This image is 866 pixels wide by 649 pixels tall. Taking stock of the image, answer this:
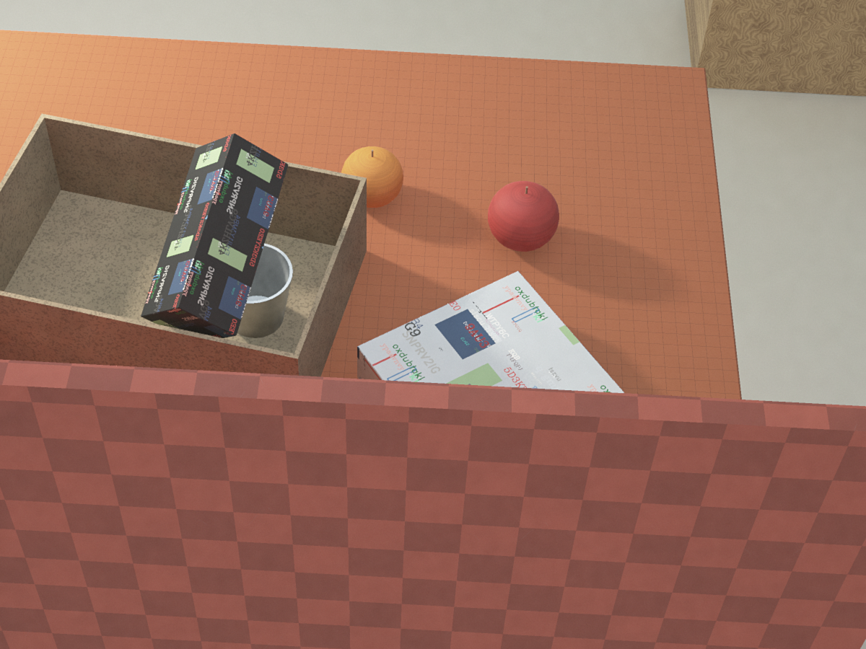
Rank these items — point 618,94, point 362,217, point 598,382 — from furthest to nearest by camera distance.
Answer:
point 618,94
point 362,217
point 598,382

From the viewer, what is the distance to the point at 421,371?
5.079ft

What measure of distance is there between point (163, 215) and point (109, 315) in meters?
0.275

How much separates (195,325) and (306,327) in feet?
0.371

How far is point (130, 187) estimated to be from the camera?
1.732 m

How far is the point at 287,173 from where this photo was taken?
1.649 meters

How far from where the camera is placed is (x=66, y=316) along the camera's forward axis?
1.511 m

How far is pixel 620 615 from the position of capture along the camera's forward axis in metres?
1.142

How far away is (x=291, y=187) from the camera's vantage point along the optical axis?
1.665 metres

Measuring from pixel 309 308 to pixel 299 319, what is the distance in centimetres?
1.9

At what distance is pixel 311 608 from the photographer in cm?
115.5

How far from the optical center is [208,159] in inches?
61.05

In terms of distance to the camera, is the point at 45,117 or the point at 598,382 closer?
the point at 598,382

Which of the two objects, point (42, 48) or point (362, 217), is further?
point (42, 48)

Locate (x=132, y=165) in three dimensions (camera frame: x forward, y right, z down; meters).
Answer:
(1.701, -0.344, -0.182)

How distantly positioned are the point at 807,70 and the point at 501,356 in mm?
1766

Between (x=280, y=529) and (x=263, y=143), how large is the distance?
85.8 cm

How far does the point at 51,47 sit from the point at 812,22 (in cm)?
166.2

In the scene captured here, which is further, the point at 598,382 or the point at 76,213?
the point at 76,213

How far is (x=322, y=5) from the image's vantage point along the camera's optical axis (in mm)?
3262

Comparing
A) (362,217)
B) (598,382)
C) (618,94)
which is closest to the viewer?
(598,382)

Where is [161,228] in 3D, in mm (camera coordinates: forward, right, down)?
(1733, -317, -112)

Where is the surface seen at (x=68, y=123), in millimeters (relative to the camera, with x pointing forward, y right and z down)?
(1673, -410, -226)
